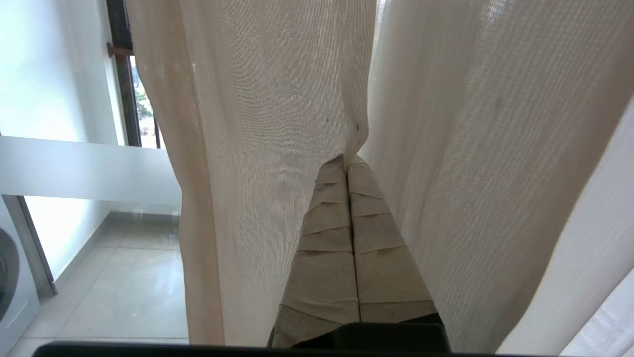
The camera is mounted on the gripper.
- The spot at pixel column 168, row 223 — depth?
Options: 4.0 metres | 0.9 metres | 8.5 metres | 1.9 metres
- 1.9 metres
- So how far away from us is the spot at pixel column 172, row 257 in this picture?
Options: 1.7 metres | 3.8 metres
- 1.7 metres
